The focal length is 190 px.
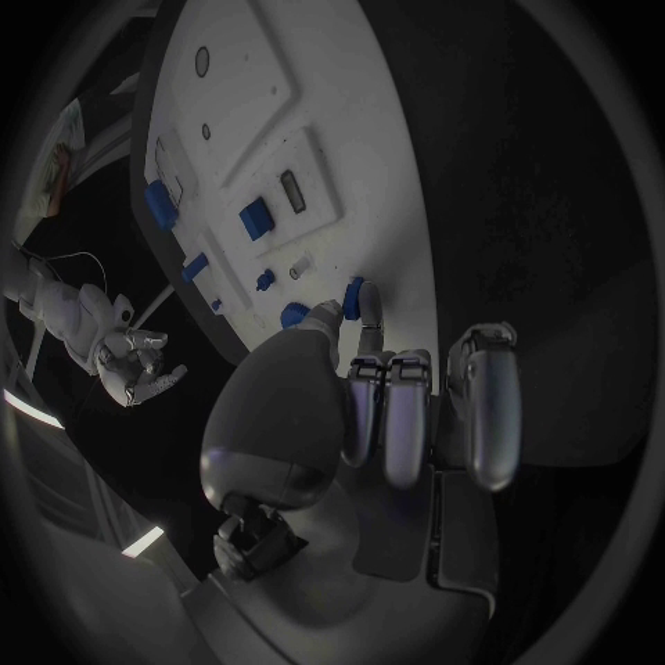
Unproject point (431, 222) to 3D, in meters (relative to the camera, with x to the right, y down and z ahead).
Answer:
(0.059, -0.055, 0.098)

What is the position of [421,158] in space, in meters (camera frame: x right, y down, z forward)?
(0.048, -0.077, 0.079)

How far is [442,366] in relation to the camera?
15.7cm

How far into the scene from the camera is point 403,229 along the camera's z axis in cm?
10.3

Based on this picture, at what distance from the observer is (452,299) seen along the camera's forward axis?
12.0 cm

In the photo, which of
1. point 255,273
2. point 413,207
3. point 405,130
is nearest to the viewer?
point 405,130

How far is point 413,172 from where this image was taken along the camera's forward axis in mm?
81

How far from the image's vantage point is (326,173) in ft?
0.33

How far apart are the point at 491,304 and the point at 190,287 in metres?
0.57

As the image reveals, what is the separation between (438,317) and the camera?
13.5 cm

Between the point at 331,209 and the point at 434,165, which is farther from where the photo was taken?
the point at 331,209

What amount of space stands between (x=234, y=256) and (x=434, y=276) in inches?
8.46

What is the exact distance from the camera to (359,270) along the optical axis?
138 mm

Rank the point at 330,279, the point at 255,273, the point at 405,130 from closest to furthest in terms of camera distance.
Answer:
1. the point at 405,130
2. the point at 330,279
3. the point at 255,273

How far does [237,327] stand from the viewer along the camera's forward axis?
336 millimetres

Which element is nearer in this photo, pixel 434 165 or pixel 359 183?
pixel 434 165

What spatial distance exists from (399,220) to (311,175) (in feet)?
0.19

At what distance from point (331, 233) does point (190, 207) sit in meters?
0.22

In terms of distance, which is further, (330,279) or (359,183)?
(330,279)

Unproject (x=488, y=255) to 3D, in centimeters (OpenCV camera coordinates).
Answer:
(9.7, -3.9, 9.0)

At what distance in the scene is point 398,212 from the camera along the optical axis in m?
0.10

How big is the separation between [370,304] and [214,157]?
16.9 cm

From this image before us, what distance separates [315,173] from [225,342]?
51.1 cm
